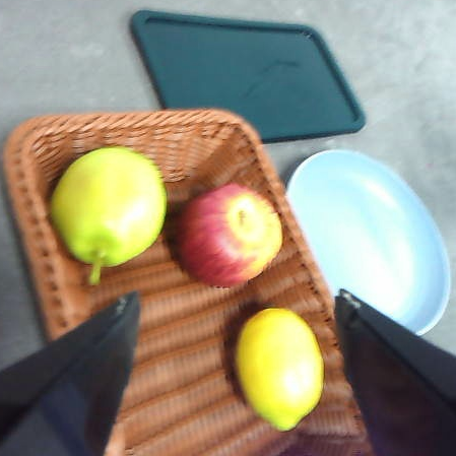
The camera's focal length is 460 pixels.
Please report the distance between the fingertips and the red-yellow apple at pixel (229, 235).
Roughly 0.179 m.
Figure out the distance from the fingertips to the green pear-like fruit at pixel (107, 205).
Roughly 0.168 m.
In the tool frame, where vertically is the yellow lemon at pixel (280, 368) compared with the gripper's line of pointing?
Down 0.127 m.
Measure the gap from the fingertips to the flat dark tray at pixel (246, 70).
Roughly 0.427 m.
Left or right of the gripper: the yellow lemon at pixel (280, 368)?
Right.
So how far away from us is the bare blue plate at pixel (368, 237) in this picture?
Roughly 0.490 m.
how far left right up down to get on the brown wicker basket at pixel (33, 151)
Left 0.131 m, up 0.005 m.
0.28 m forward along the gripper axis — would that still leave it short of the yellow lemon at pixel (280, 368)? (yes/no)
No.
